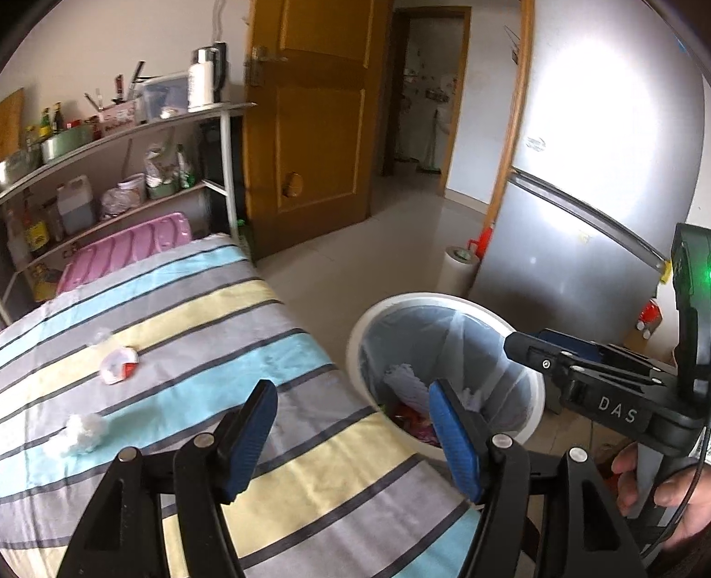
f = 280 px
Query: does the pink bin lid at (125, 251) sit further than 50 inches away from the lens
Result: no
Query: the depth at the spot at pixel (470, 210), in inches? Leave out the unit.
Result: 90.0
Query: Tell me which of the yellow door at (309, 109) and the red-and-white wrapper at (118, 364) sits nearer to the lens.
Result: red-and-white wrapper
Query: how far between the pink bin lid at (125, 251) and the paper roll at (458, 269)
Measure in inches. Leave out the unit.
Result: 45.4
